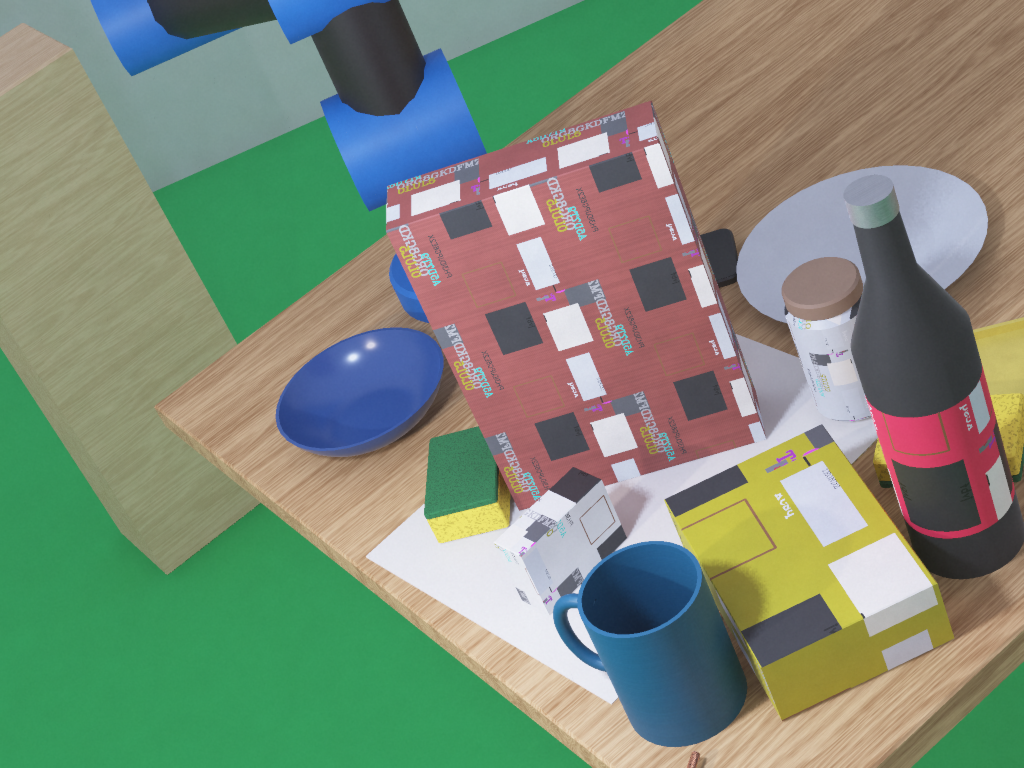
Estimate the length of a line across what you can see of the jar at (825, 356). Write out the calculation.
Physical size ≈ 12.1 cm
Opposite edges: (821, 258), (828, 417)
Apparent size = √((828 − 821)² + (417 − 258)²) = 159 px
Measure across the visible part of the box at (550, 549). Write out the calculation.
Physical size ≈ 9.3 cm
Opposite edges: (515, 584), (607, 494)
Apparent size = √((607 − 515)² + (584 − 494)²) = 129 px
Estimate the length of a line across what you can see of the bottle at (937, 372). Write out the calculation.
Physical size ≈ 7.4 cm
Opposite edges: (864, 392), (980, 361)
Apparent size = √((980 − 864)² + (392 − 361)²) = 120 px
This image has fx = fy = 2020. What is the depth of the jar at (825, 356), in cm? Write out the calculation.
Distance from the camera = focal length × physical size / apparent size = 2020 × 12.1 / 159 = 153.7 cm
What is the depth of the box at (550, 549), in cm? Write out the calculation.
Distance from the camera = focal length × physical size / apparent size = 2020 × 9.3 / 129 = 145.6 cm
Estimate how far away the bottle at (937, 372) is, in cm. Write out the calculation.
Distance from the camera = focal length × physical size / apparent size = 2020 × 7.4 / 120 = 124.6 cm
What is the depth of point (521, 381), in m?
1.481
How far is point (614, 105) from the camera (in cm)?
196.3
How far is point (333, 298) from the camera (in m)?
1.877
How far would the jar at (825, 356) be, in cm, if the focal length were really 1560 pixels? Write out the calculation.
Distance from the camera = focal length × physical size / apparent size = 1560 × 12.1 / 159 = 118.7 cm
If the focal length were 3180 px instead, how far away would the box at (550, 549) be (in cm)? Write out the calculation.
Distance from the camera = focal length × physical size / apparent size = 3180 × 9.3 / 129 = 229.3 cm
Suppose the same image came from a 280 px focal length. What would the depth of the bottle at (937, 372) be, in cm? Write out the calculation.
Distance from the camera = focal length × physical size / apparent size = 280 × 7.4 / 120 = 17.3 cm
